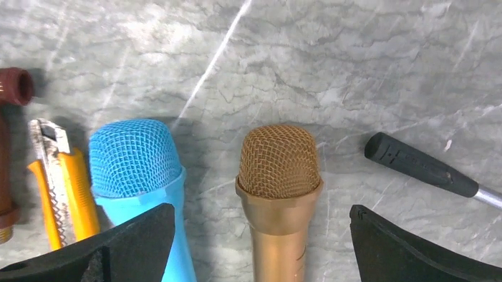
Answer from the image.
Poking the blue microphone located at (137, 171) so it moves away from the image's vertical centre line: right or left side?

right

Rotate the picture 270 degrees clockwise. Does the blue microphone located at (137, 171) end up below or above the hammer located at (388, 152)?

below

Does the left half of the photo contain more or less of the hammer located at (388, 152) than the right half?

less

